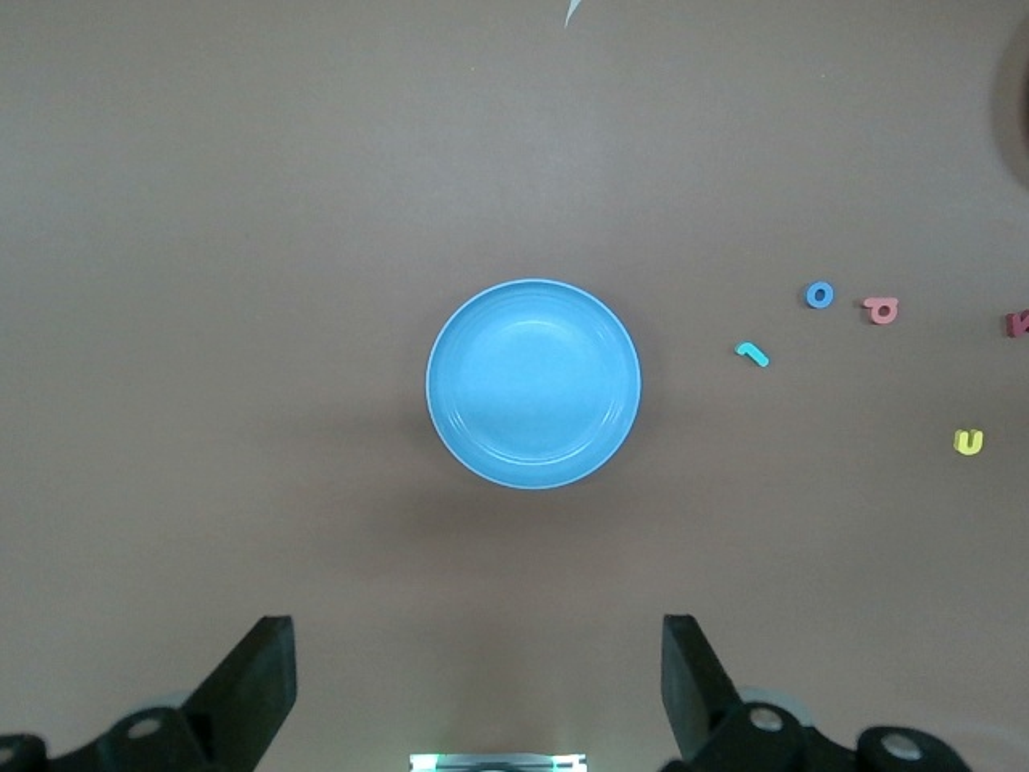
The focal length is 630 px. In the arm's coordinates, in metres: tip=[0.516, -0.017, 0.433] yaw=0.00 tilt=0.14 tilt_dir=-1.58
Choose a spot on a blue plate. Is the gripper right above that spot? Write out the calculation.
Blue plate: at (534, 365)
Spot straight below the gripper: (508, 353)
Error right in the image ≈ 0.024 m
Error up in the image ≈ -0.012 m
Image right, in the arm's axes = (cos(yaw), sin(yaw)) = (cos(0.00), sin(0.00)) = (1.000, 0.000)
Image up, in the arm's axes = (-sin(yaw), cos(yaw)) = (0.000, 1.000)
Move = error right × image right + error up × image up = 0.024 × (1.000, 0.000) + (-0.012) × (0.000, 1.000) = (0.024, -0.012) m
Target = tip + move = (0.516, -0.017) + (0.024, -0.012) = (0.540, -0.029) m
Length of the move = √(0.024² + (-0.012)²) = 0.027 m
Lined up (within 0.02 m)? 0.027 ≥ 0.02, so no
